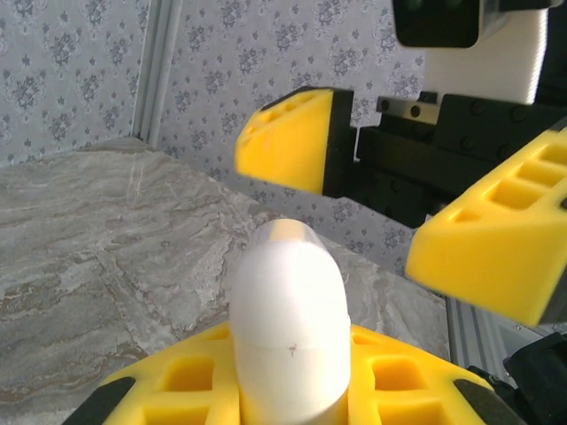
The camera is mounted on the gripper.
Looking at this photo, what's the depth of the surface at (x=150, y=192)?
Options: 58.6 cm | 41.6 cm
58.6 cm
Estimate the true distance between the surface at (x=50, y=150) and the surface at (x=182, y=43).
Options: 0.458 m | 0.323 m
0.323 m
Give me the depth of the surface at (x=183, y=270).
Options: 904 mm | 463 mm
463 mm
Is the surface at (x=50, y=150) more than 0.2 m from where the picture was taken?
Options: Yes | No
Yes
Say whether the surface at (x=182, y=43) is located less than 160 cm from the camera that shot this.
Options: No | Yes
Yes
